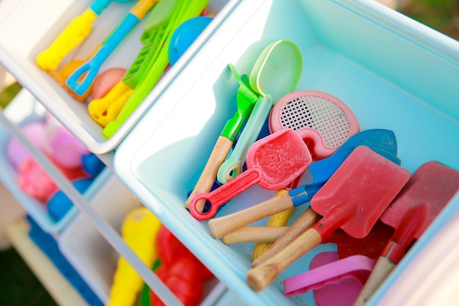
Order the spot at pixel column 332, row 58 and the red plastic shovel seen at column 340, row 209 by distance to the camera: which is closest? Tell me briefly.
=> the red plastic shovel seen at column 340, row 209
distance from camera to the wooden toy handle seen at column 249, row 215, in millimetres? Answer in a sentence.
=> The depth is 687 mm.
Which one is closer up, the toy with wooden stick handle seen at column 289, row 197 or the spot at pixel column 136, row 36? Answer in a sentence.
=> The nearer one is the toy with wooden stick handle seen at column 289, row 197.
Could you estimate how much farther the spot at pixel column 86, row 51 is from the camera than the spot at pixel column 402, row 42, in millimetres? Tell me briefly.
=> By about 209 mm.
